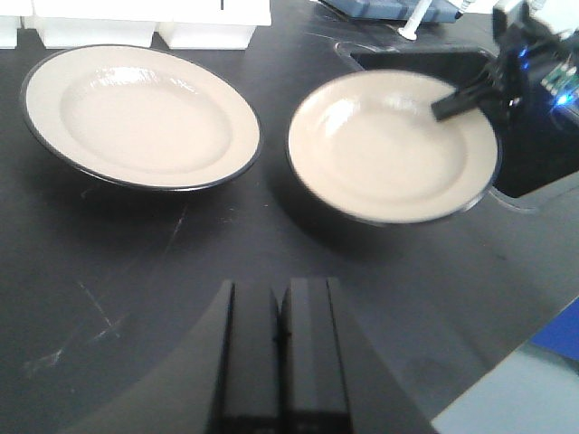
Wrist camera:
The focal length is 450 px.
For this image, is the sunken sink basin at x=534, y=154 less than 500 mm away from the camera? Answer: No
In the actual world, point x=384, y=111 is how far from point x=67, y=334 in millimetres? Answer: 389 mm
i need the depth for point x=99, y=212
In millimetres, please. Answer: 397 mm
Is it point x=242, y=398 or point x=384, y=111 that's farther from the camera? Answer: Point x=384, y=111
